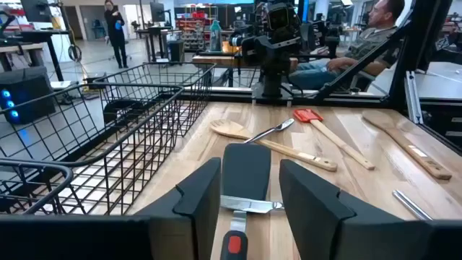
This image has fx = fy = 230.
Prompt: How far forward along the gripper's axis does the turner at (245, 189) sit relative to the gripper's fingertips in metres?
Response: 0.171 m

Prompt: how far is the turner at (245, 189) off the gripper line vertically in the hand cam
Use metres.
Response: down 0.123 m

